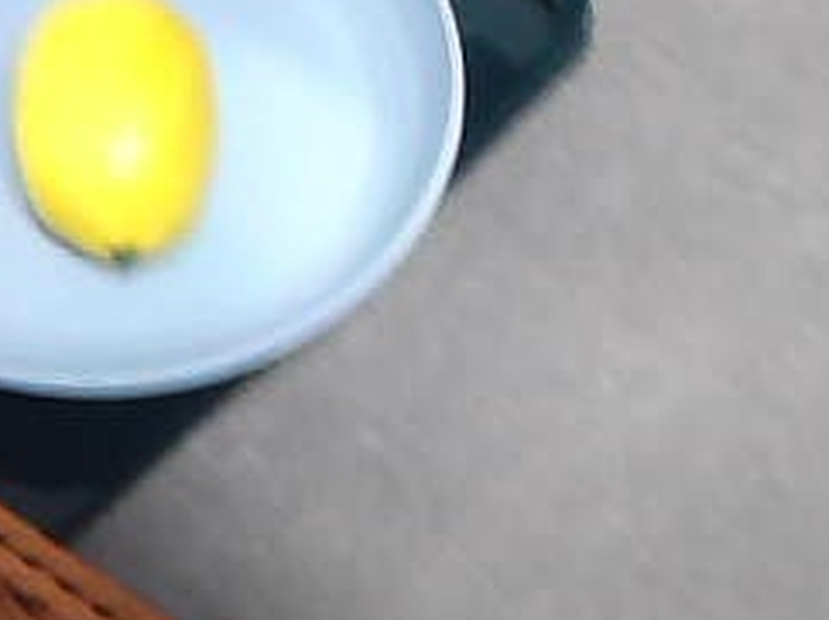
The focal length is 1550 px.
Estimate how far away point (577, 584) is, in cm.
43.2
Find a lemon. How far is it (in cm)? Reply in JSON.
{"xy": [114, 107], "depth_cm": 43.5}
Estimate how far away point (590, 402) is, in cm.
45.8
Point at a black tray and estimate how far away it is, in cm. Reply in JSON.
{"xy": [59, 460], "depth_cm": 43.7}
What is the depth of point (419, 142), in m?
0.479
